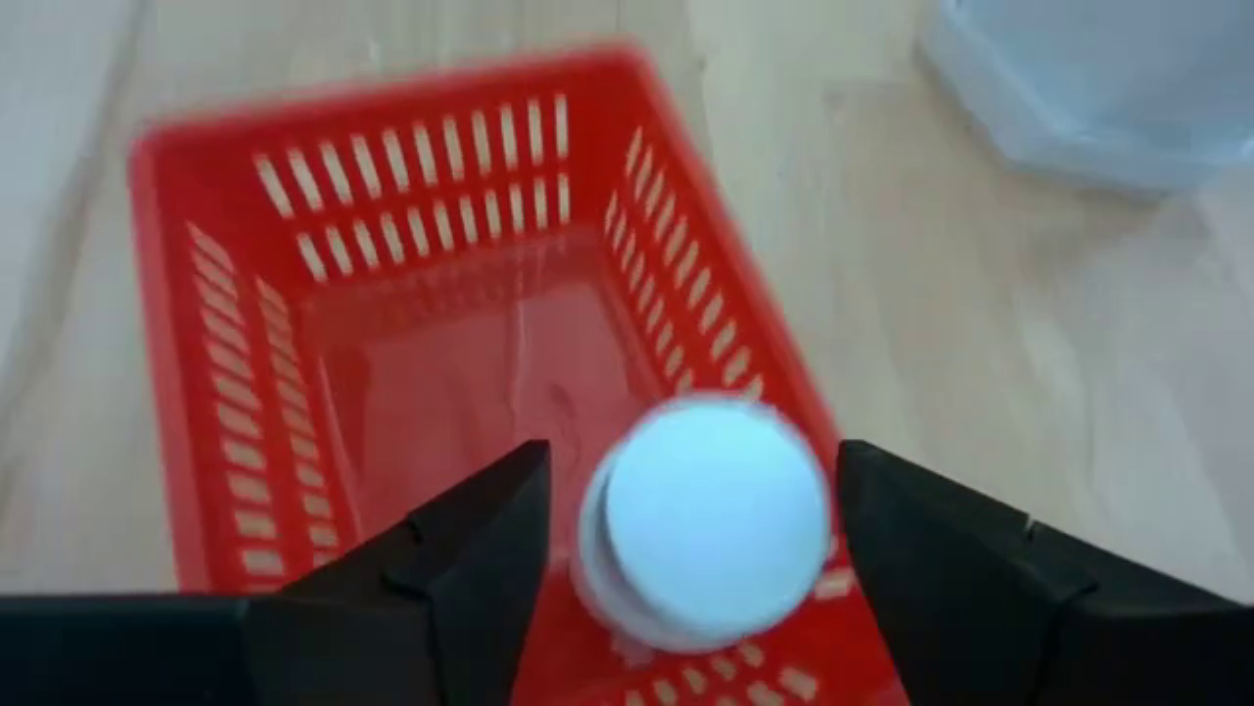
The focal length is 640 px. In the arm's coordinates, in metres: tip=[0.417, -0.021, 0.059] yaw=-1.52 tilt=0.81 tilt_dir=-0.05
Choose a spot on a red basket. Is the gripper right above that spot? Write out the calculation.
Red basket: pixel (445, 271)
Where the gripper would land: (692, 466)
Error right in the picture ≈ -0.059 m
Error up in the picture ≈ 0.070 m
Picture right, in the arm's axes = (cos(yaw), sin(yaw)) = (cos(-1.52), sin(-1.52)) = (0.051, -0.999)
Picture up, in the arm's axes = (-sin(yaw), cos(yaw)) = (0.999, 0.051)
Move = error right × picture right + error up × picture up = -0.059 × (0.051, -0.999) + 0.070 × (0.999, 0.051) = (0.067, 0.063) m
Goal = tip + move = (0.417, -0.021) + (0.067, 0.063) = (0.484, 0.042) m
Length of the move = √(0.067² + 0.063²) = 0.092 m
Lined up (within 0.02 m)? 0.092 ≥ 0.02, so no
